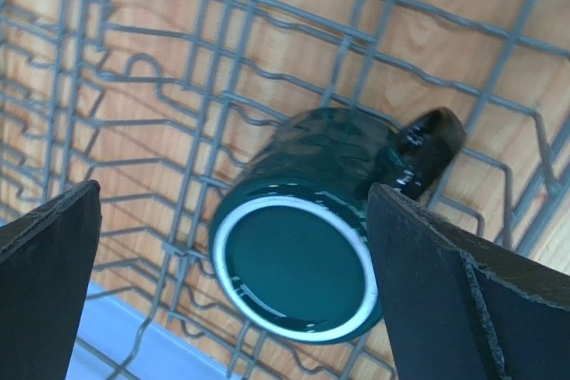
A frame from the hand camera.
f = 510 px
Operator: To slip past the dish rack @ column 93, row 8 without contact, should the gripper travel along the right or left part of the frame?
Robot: right
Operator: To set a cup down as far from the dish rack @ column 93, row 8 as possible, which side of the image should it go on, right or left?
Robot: right
